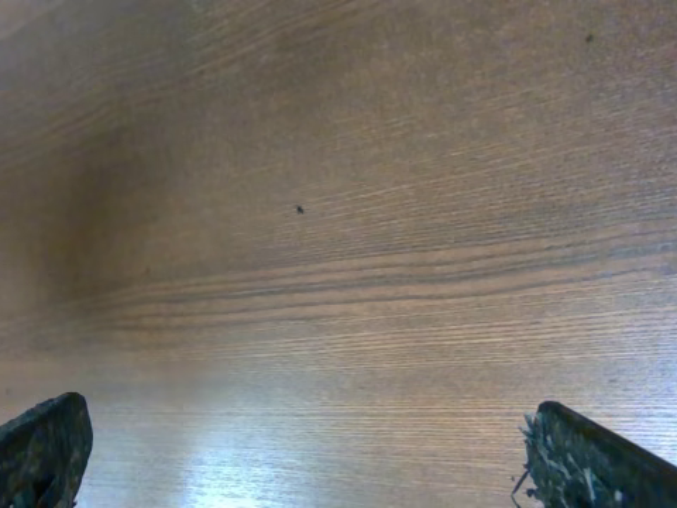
sensor-to-spot at <155, 448> distance (cm): 37.4
straight-line distance the spot at <155, 448> to the spot at <590, 58> (cm): 40.6
viewer distance to the spot at <316, 455> (cm): 31.8
closest to lens, the spot at <485, 136> or the spot at <374, 352>: spot at <485, 136>
